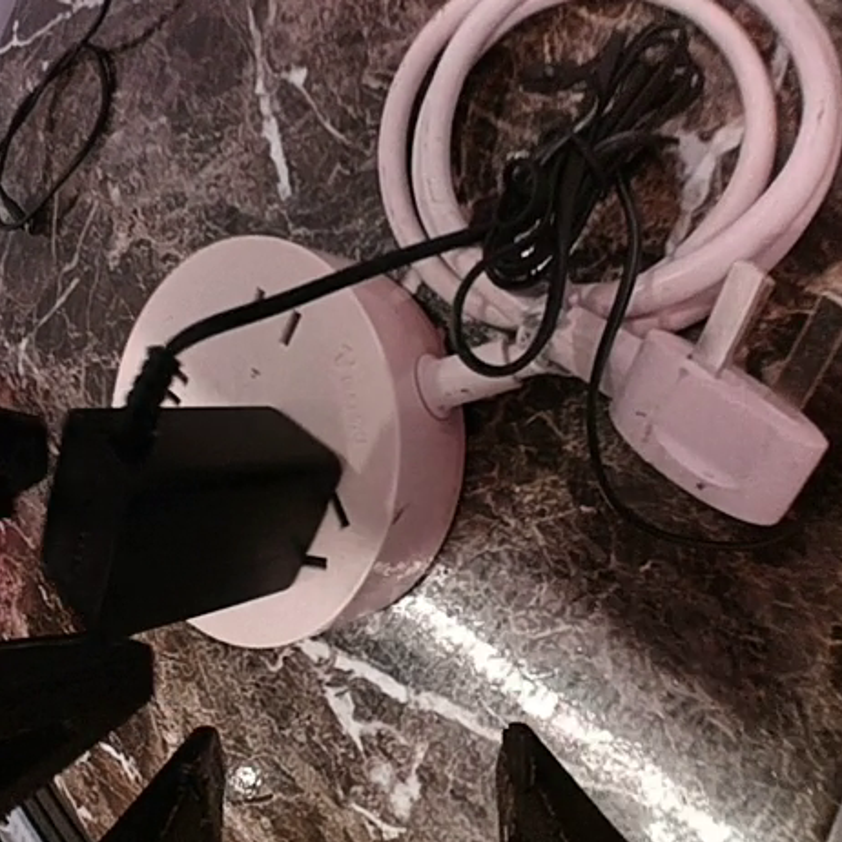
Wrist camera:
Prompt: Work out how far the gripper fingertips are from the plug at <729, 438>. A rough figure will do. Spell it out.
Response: eight centimetres

